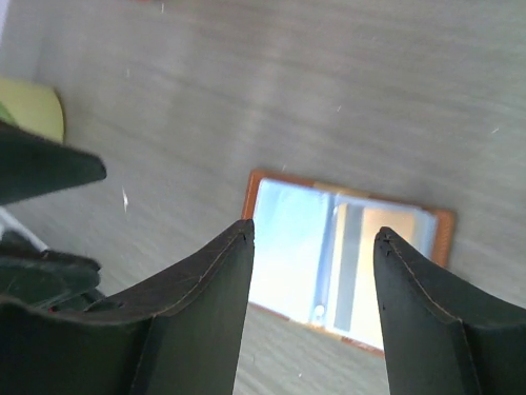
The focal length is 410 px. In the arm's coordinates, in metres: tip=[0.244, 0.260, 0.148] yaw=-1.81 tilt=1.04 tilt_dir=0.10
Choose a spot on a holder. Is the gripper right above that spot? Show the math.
Holder: pixel (287, 218)
Where the gripper would land: (411, 227)
Error right in the image ≈ -0.093 m
Error up in the image ≈ 0.005 m
Image right, in the arm's axes = (cos(yaw), sin(yaw)) = (cos(-1.81), sin(-1.81)) = (-0.237, -0.972)
Image up, in the arm's axes = (-sin(yaw), cos(yaw)) = (0.972, -0.237)
Move = error right × image right + error up × image up = -0.093 × (-0.237, -0.972) + 0.005 × (0.972, -0.237) = (0.027, 0.089) m
Target = tip + move = (0.244, 0.260) + (0.027, 0.089) = (0.271, 0.349) m
Distance to move = √(0.027² + 0.089²) = 0.093 m
Lined up (within 0.02 m)? 0.093 ≥ 0.02, so no
